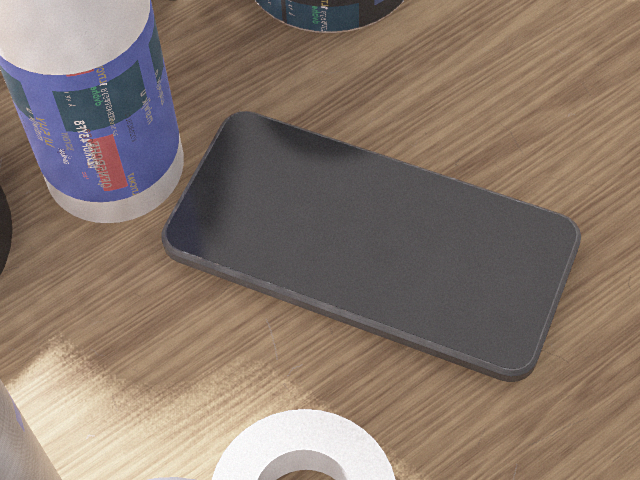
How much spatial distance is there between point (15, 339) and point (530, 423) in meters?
0.185

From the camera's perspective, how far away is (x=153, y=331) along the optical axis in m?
0.440

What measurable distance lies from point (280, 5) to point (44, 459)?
225mm

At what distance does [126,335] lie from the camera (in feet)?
1.443

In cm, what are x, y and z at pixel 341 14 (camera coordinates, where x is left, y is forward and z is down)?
(-0.9, 49.4, -9.1)

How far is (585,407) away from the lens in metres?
0.421

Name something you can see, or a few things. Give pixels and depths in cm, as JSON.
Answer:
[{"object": "phone", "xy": [376, 243], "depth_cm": 44.7}]

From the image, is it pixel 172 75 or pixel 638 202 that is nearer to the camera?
pixel 638 202

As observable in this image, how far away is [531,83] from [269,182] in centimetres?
11.7

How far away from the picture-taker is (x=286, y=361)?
43.3 cm

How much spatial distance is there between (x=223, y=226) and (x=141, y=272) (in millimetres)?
35

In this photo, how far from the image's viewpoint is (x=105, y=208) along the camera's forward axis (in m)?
0.455

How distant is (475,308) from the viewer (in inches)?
17.03

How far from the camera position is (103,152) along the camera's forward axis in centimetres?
42.5

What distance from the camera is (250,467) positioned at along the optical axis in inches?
15.49

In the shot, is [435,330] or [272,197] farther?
[272,197]

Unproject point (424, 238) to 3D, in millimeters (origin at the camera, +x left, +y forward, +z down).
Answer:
(-38, 448, -1)

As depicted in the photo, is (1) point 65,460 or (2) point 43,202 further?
(2) point 43,202
